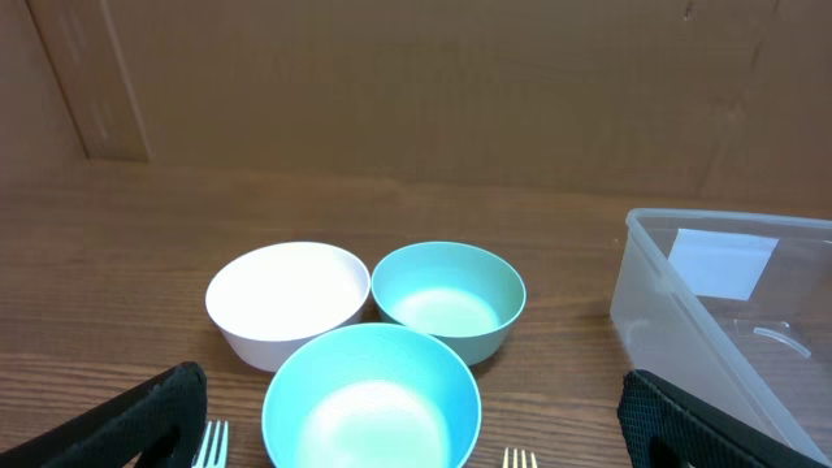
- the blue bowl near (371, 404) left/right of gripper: Left
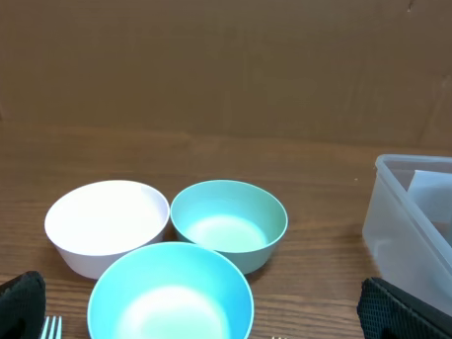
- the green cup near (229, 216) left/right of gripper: Right
